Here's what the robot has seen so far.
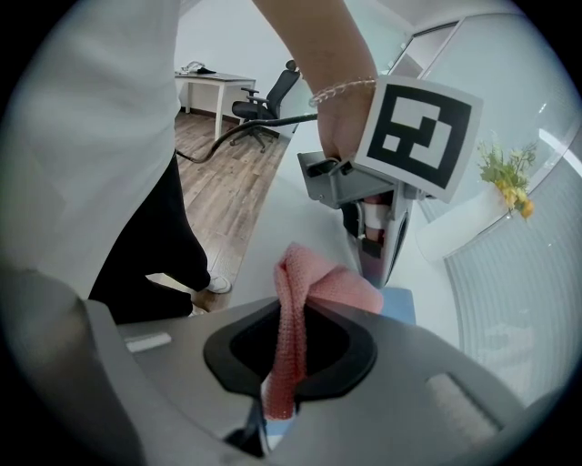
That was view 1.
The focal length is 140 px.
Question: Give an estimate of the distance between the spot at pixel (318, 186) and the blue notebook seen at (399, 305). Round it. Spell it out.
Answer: twenty centimetres

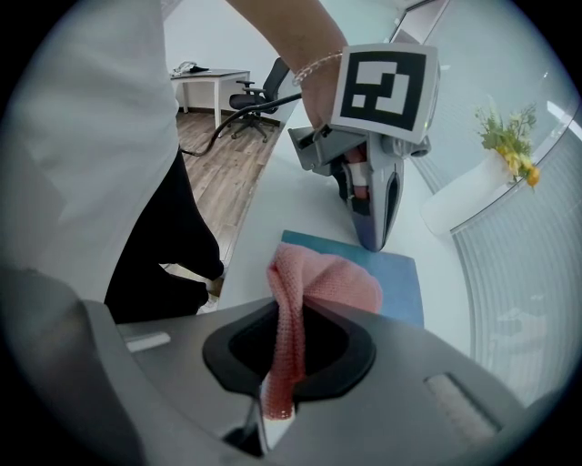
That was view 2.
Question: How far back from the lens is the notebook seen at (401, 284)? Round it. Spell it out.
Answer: fifteen centimetres

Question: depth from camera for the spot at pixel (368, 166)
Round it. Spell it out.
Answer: nine centimetres

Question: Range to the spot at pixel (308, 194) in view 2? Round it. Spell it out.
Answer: nineteen centimetres

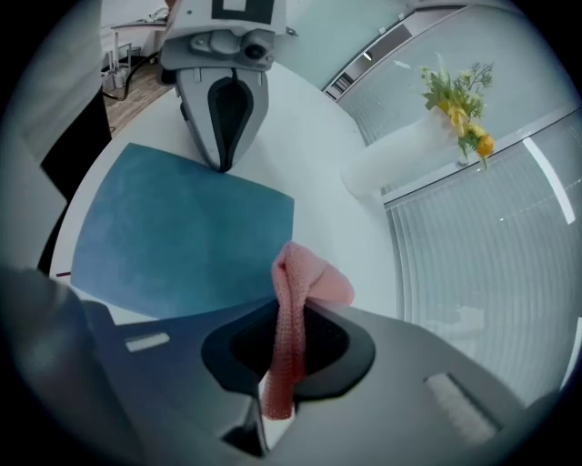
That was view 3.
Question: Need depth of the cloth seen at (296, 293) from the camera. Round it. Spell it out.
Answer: nine centimetres

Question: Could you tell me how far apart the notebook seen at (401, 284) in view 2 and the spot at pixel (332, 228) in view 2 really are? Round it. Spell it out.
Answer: thirteen centimetres

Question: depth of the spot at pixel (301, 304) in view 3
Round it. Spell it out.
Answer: nine centimetres

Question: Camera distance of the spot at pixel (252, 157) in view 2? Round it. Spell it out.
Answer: one hundred forty-six centimetres

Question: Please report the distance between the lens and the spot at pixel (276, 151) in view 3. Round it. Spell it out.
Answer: twenty-one centimetres

